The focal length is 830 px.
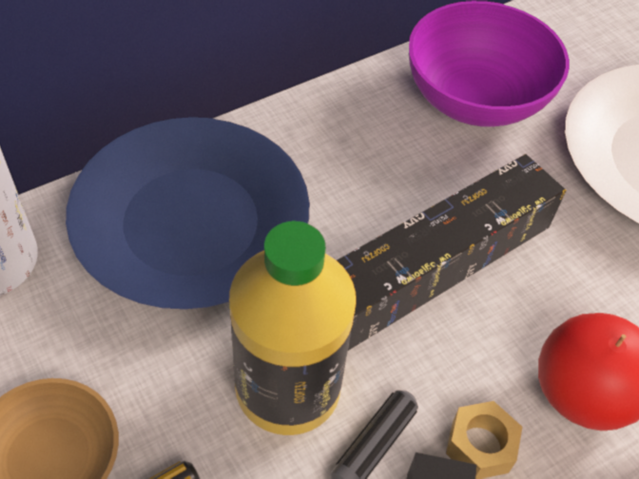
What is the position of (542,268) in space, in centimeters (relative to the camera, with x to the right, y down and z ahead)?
(15.7, 2.0, 59.1)

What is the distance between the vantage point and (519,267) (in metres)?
0.590

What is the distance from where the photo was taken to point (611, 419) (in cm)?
48.2

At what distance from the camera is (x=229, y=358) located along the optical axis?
1.756ft

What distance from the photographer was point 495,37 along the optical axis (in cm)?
70.0

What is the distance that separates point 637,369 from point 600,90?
0.282 metres

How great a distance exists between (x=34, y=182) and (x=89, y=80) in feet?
0.524

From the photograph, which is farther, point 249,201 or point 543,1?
point 543,1

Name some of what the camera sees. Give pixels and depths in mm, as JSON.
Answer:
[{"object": "bowl", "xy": [487, 63], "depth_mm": 704}, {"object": "box", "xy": [448, 243], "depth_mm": 543}, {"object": "bottle", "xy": [290, 331], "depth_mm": 417}]

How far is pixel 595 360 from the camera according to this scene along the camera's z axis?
478 mm

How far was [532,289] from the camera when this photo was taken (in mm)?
580

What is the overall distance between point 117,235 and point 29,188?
48.7 cm

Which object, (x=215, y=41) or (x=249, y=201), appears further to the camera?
(x=215, y=41)

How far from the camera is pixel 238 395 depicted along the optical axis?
508 millimetres

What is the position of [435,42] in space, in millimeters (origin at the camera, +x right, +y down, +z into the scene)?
(96, -164, 691)

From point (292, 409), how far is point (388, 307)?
3.83 inches

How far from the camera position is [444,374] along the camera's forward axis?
1.763ft
